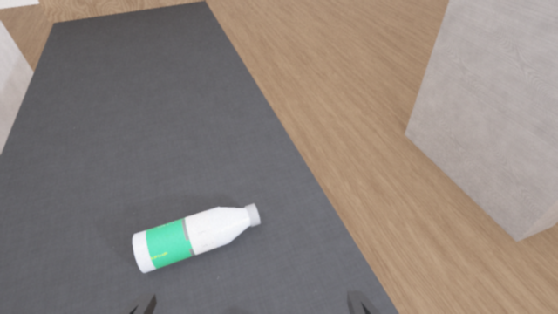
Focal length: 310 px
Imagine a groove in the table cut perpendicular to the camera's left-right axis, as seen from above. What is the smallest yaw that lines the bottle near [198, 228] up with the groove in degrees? 70 degrees.
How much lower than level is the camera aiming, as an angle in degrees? 44 degrees.
